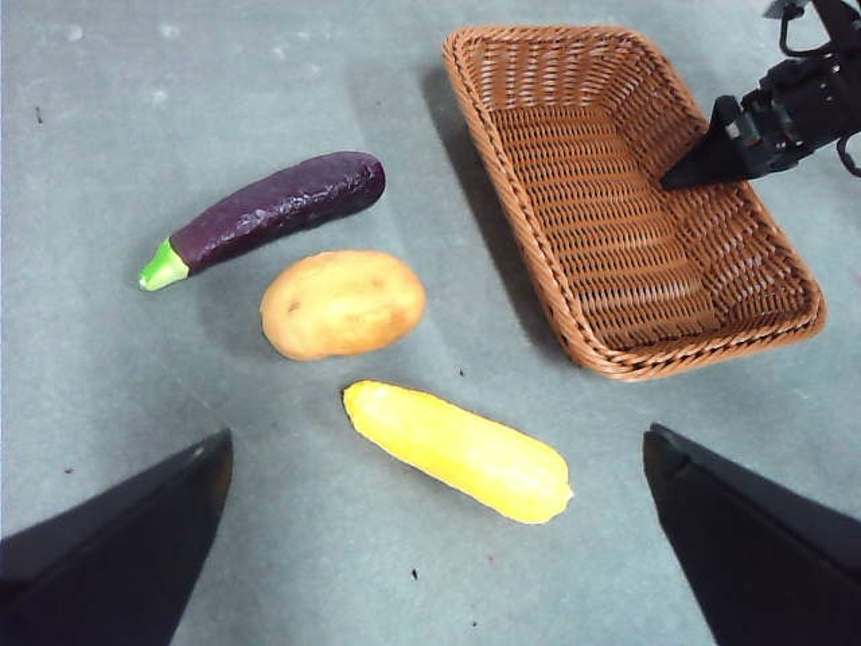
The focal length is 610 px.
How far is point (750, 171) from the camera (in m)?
0.422
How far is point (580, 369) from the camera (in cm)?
41.4
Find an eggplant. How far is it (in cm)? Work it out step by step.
Position in the image: (267, 207)
Endpoints: (153, 255), (382, 166)
Size in the image = √((382 − 153)² + (255 − 166)²) = 246 px
Actual size ≈ 15.8 cm
Depth = focal length × actual size ÷ size in the image = 610 × 15.8 ÷ 246 = 39.2 cm
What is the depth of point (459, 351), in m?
0.400
